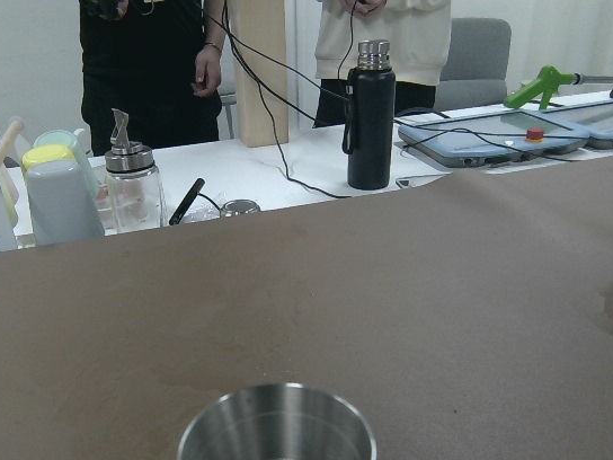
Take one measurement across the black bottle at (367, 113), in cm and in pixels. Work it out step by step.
Physical span ≈ 7.0 cm
Edge pixels: (347, 112), (392, 115)
Span in pixels = √((392 − 347)² + (115 − 112)²) = 45 px
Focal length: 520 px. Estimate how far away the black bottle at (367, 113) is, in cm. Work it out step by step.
Depth = focal length × physical span / span in pixels = 520 × 7.0 / 45 = 80.9 cm
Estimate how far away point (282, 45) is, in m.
1.05
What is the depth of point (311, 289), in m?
0.41
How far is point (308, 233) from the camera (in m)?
0.50
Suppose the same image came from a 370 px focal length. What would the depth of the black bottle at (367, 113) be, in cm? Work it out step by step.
Depth = focal length × physical span / span in pixels = 370 × 7.0 / 45 = 57.6 cm
